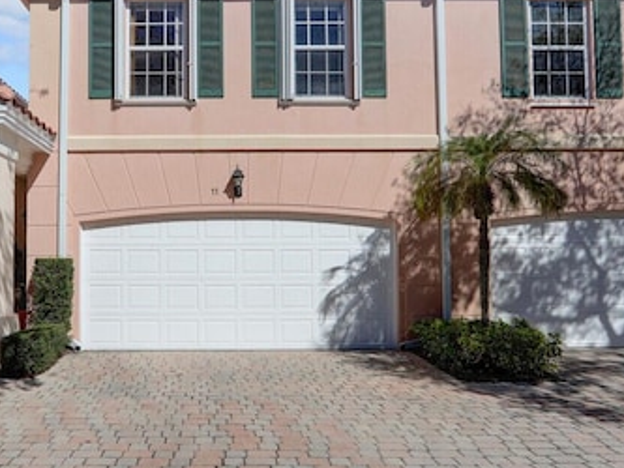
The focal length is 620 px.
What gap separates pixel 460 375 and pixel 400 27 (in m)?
5.80

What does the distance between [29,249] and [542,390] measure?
25.1 feet

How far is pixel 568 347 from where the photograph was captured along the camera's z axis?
439 inches

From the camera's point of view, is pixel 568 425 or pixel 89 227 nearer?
pixel 568 425

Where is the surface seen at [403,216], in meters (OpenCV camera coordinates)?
(1.46, -0.30, 10.66)

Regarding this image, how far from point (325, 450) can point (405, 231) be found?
221 inches

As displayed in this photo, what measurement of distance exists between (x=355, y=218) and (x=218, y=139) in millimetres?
2620

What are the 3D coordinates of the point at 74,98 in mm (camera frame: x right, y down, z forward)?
(-3983, -2285, 9896)

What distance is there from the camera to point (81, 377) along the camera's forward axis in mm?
7972

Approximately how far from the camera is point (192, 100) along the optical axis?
10.1 metres

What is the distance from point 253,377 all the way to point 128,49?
19.0ft

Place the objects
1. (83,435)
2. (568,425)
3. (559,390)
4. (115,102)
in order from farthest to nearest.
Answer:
1. (115,102)
2. (559,390)
3. (568,425)
4. (83,435)

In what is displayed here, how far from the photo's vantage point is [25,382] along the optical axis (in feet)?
24.8

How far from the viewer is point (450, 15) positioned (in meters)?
11.0

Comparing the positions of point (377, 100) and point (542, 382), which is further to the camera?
point (377, 100)

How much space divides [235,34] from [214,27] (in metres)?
0.37

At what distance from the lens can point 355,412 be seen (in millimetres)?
6793

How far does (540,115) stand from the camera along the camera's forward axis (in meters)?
11.1

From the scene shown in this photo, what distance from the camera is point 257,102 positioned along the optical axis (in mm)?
10370

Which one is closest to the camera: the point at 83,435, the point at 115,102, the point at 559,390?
the point at 83,435

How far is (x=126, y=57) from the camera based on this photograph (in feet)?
33.0

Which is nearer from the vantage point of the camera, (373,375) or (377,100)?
(373,375)

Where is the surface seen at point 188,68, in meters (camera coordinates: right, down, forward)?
(-2.08, -2.78, 10.16)
